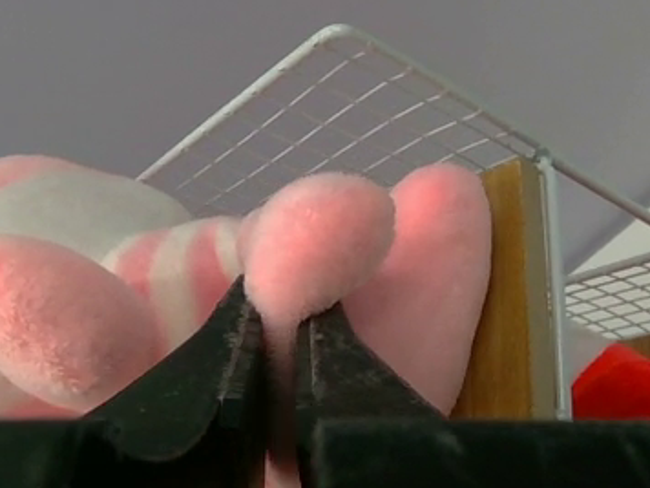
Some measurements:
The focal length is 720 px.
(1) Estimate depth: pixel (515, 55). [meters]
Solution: Approximately 0.492 meters.
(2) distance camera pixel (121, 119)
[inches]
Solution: Approximately 18.0 inches.
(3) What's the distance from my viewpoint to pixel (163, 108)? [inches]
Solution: Approximately 18.1 inches.
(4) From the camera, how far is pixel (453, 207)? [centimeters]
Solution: Approximately 17.2 centimeters.
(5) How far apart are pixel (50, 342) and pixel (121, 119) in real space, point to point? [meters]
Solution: Approximately 0.351 meters.
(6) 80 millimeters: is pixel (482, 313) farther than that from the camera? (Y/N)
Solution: Y.
